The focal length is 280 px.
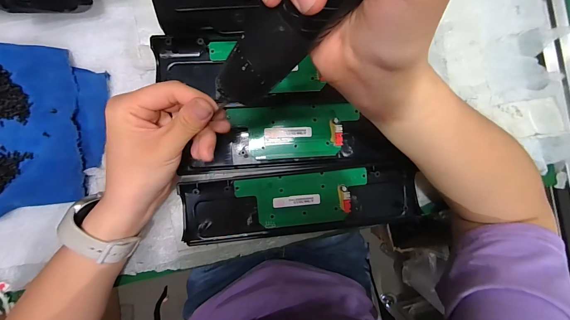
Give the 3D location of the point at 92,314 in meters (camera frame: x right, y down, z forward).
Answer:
(-0.178, 0.143, 0.260)

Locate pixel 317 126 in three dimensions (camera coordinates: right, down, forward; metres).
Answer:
(0.034, -0.035, 0.294)

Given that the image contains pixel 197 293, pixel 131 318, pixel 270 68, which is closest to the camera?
pixel 270 68

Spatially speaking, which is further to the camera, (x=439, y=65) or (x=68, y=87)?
(x=439, y=65)

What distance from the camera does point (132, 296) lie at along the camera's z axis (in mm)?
1047

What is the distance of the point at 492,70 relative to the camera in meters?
0.319

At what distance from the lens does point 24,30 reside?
0.284 meters

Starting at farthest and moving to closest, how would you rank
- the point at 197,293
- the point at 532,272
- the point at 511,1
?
1. the point at 197,293
2. the point at 511,1
3. the point at 532,272

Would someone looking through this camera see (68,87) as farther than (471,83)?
No

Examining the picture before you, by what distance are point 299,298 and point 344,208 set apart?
17.0cm

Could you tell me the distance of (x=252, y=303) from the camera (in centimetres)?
39.6

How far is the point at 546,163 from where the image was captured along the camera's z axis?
328 mm

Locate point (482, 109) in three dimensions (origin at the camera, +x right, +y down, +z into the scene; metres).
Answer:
(0.220, -0.057, 0.313)

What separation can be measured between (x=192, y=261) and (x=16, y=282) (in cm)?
17.7

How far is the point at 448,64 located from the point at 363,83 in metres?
0.224

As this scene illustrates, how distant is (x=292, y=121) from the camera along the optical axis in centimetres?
29.4

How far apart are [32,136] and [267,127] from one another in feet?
0.757

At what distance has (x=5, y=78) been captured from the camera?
271 mm

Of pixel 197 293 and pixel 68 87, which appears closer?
pixel 68 87

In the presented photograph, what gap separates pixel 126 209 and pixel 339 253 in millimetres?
348

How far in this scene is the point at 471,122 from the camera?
0.650 feet

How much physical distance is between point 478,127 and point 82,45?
360 millimetres

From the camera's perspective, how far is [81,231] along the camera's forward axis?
223 millimetres
